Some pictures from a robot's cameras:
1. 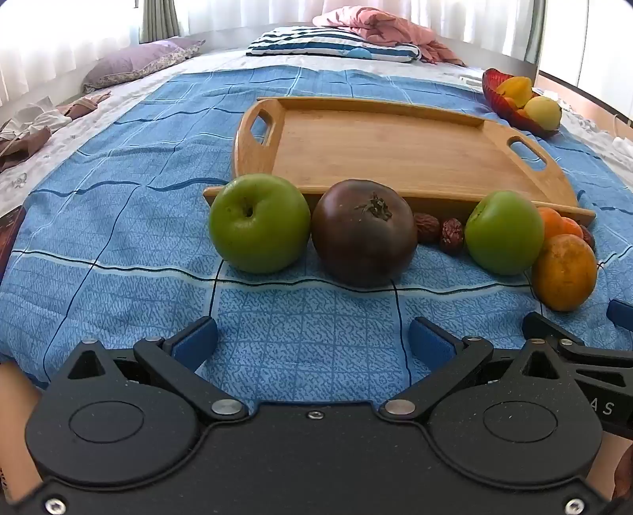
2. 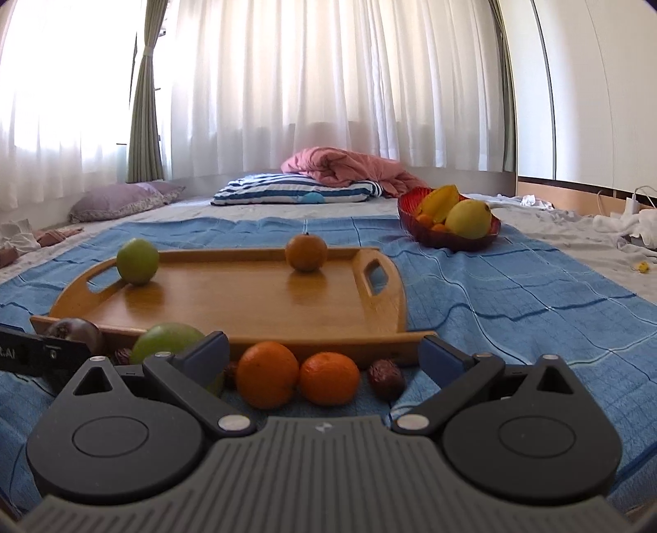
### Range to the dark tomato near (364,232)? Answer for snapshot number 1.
15.4 cm

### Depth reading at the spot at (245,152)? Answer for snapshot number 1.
23.1 cm

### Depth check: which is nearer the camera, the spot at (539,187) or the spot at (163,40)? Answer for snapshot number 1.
the spot at (539,187)

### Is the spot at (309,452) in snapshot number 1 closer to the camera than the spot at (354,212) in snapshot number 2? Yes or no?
yes

